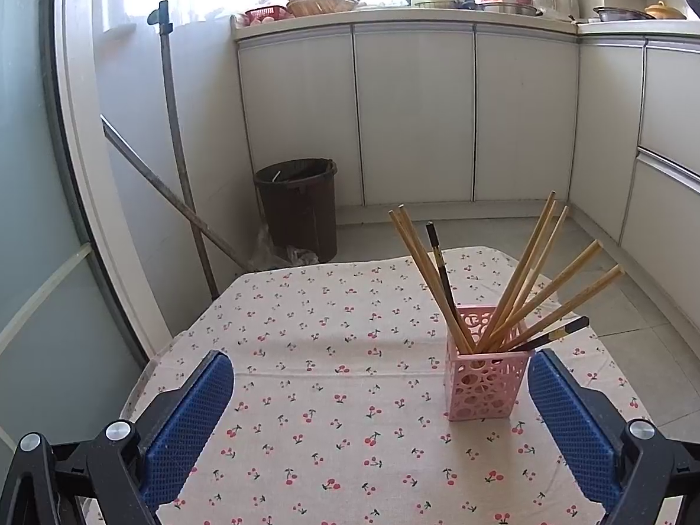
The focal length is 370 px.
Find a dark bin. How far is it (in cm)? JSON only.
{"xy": [295, 191], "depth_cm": 99.4}
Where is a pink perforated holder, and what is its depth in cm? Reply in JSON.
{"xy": [482, 383], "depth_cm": 31.7}
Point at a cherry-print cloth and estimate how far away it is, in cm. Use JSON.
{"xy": [334, 463], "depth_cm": 30.9}
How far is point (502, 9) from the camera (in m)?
1.113
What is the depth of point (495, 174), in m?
1.270
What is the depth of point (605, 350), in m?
0.407
